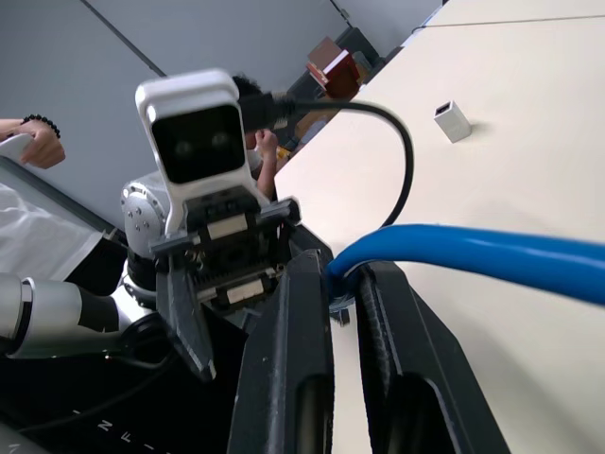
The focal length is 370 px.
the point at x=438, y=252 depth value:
61 mm
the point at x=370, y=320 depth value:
71 mm
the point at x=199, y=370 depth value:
126 mm
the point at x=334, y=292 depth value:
88 mm
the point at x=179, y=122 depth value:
159 mm
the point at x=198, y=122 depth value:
162 mm
